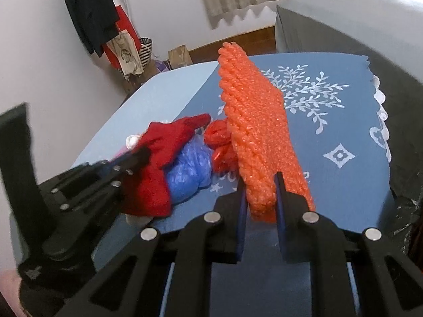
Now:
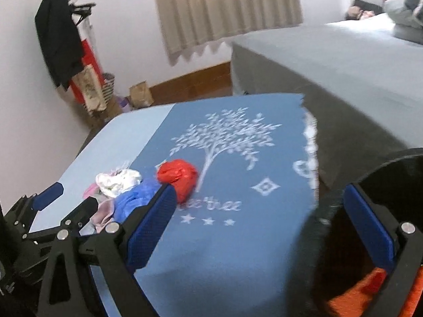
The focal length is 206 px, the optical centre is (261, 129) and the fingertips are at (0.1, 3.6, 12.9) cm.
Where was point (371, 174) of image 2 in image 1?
out of view
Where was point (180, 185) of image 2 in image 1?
[237, 148]
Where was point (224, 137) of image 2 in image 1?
[284, 95]
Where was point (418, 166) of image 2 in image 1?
out of view
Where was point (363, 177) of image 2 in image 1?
out of view
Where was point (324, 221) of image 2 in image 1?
[415, 202]
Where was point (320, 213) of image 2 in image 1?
[411, 194]
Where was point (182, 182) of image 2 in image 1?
[239, 144]
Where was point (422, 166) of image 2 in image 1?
out of view
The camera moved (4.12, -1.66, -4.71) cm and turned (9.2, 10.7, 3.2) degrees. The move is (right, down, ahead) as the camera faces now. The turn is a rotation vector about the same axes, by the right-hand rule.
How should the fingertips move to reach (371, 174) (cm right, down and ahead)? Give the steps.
Same point in image 1: out of view, so can't triangulate
Estimated depth ≈ 21.6 cm
Right of the camera ≈ 13.2 cm
Down from the camera ≈ 5.5 cm
Offset = (right, down, depth) − fingertips = (13.2, 5.5, 21.6) − (0.1, 3.6, 12.9) = (13.1, 1.9, 8.7) cm
Is that point where the fingertips would close? no
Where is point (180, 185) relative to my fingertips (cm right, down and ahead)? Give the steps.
Same point in image 1: (237, 148)
Lens distortion: too large to triangulate
Estimated depth ≈ 23.5 cm
Right of the camera ≈ -10.1 cm
Down from the camera ≈ 7.1 cm
Offset = (right, down, depth) − fingertips = (-10.1, 7.1, 23.5) − (0.1, 3.6, 12.9) = (-10.2, 3.5, 10.6) cm
Is that point where the fingertips would close? no
